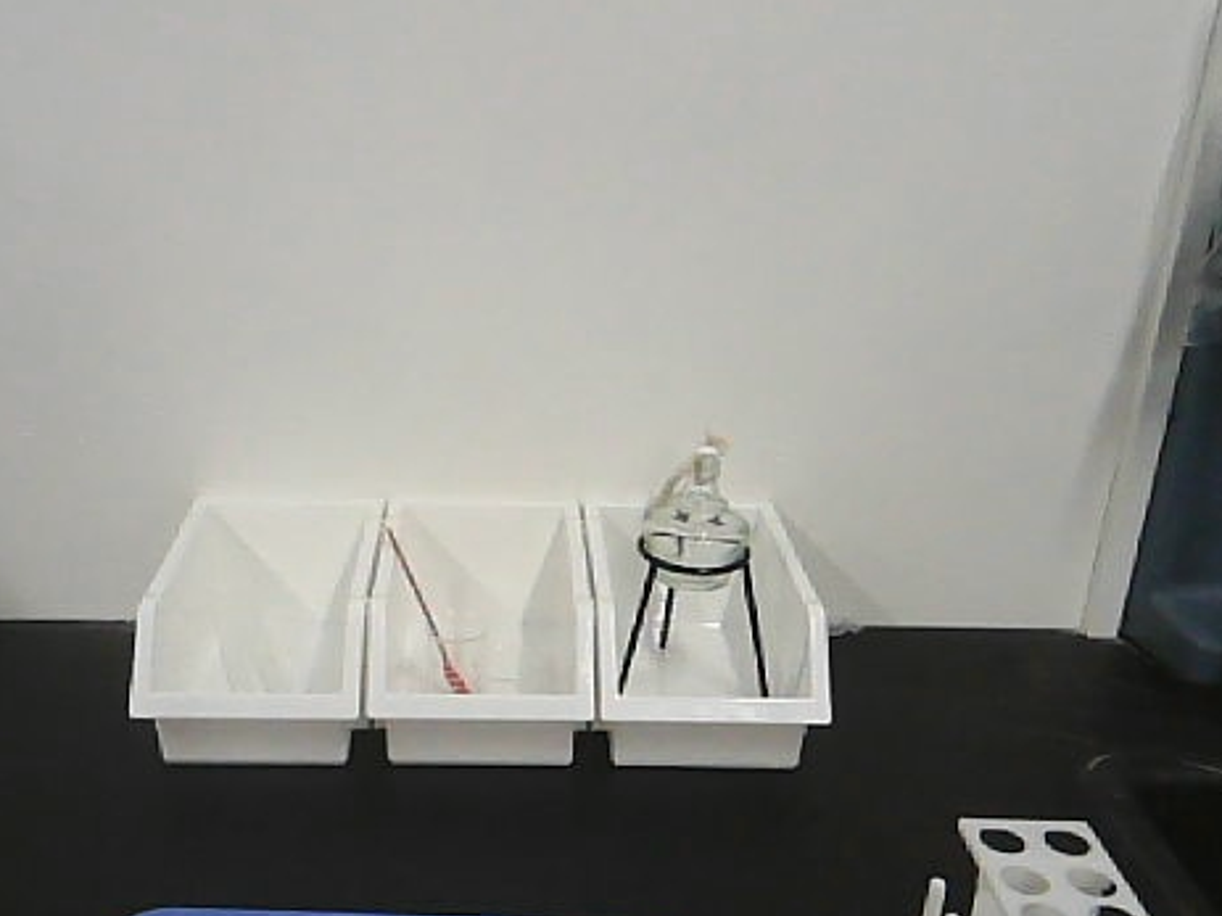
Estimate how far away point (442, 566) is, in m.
1.068
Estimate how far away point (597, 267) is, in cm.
97.3
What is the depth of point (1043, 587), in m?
1.086
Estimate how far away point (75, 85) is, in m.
0.936
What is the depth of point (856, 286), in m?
0.979
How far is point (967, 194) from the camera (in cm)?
95.8
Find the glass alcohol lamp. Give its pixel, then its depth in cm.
(703, 539), 94.7 cm
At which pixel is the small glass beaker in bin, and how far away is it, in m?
(460, 642), 1.044 m
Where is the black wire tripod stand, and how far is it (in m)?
(764, 677), 0.994 m
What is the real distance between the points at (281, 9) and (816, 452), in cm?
52.0
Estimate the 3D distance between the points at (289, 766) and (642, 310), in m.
0.430
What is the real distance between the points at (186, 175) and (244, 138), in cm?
5.2
